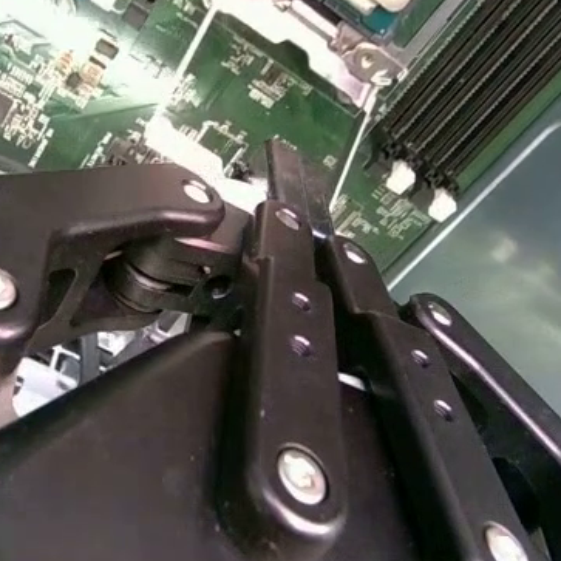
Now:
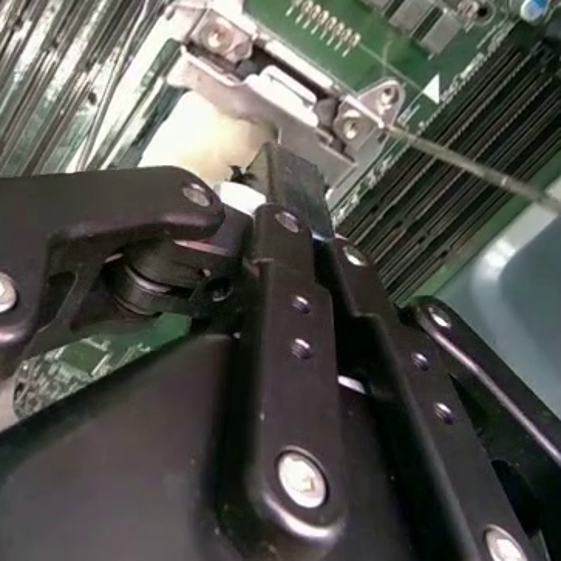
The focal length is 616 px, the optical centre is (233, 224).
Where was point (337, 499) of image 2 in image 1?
on the gripper
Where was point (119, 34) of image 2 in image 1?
out of view
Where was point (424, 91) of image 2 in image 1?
out of view
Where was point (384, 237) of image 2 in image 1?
[537, 3]
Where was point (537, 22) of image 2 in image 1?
out of view
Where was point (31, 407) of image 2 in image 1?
hidden
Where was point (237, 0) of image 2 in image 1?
out of view
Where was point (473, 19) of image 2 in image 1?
out of view
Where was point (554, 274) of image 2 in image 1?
out of view
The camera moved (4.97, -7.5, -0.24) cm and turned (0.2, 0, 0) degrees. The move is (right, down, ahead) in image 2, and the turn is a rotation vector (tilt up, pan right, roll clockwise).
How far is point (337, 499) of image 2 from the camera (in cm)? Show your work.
In image 1: it moves with the camera, so can't triangulate
Depth ≈ 6.1 cm
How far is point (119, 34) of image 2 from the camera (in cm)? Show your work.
In image 1: out of view, so can't triangulate
Depth ≈ 16.4 cm
